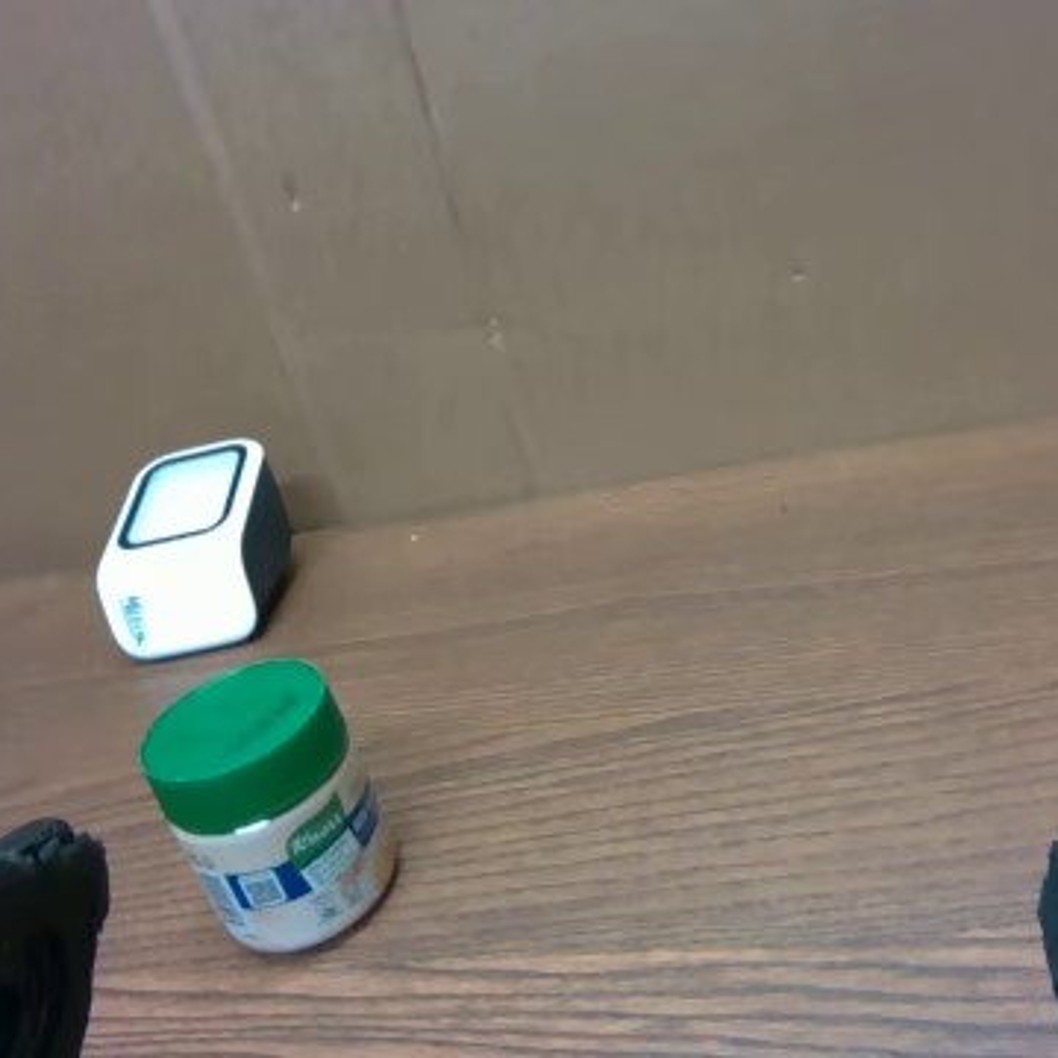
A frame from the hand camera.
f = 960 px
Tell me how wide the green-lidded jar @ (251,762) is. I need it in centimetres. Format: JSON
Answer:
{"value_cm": 6.3}
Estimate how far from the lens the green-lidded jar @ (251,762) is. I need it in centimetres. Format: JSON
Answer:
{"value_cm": 30.2}
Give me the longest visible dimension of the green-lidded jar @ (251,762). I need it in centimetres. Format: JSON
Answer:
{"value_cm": 9.9}
